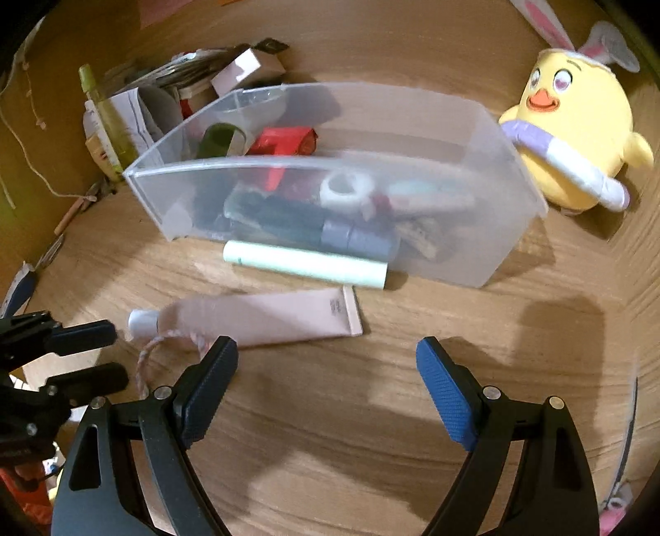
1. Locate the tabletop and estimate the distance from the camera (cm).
(330,412), 11.3 cm
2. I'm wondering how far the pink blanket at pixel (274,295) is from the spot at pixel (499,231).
I can't spot any pink blanket.
